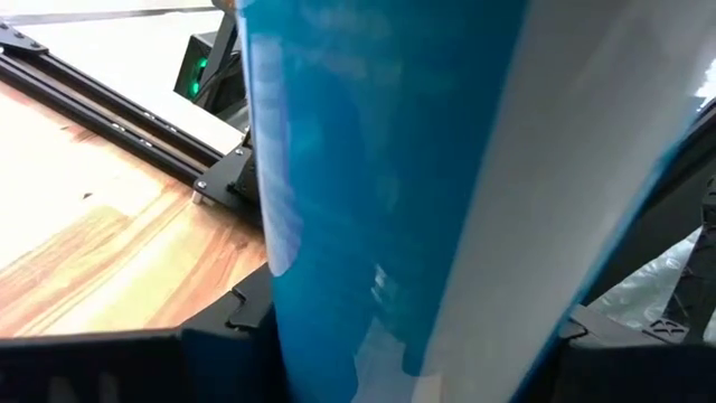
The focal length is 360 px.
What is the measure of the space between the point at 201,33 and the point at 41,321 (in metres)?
1.825

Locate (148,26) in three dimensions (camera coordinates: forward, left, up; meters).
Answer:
(2.521, 1.493, 1.253)

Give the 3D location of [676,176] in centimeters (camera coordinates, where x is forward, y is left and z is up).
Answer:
(37.9, -33.4, 3.0)

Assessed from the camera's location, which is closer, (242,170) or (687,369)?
(687,369)

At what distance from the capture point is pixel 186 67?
177.6 cm

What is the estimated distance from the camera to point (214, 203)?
0.461 metres

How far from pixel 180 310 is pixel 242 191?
0.178 m

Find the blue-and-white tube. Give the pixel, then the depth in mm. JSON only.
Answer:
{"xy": [449, 191], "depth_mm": 44}

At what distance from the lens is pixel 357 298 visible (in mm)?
53

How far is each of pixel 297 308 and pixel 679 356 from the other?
0.164ft

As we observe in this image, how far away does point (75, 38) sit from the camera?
21.96 inches

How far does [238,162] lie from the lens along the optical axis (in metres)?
0.514

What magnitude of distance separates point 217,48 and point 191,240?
128.9 cm

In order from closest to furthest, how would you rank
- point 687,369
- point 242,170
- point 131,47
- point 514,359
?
point 687,369 → point 514,359 → point 242,170 → point 131,47

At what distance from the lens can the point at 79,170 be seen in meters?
0.390

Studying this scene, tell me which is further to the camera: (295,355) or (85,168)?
(85,168)

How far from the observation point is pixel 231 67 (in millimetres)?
1655

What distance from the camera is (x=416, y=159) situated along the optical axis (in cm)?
4.3
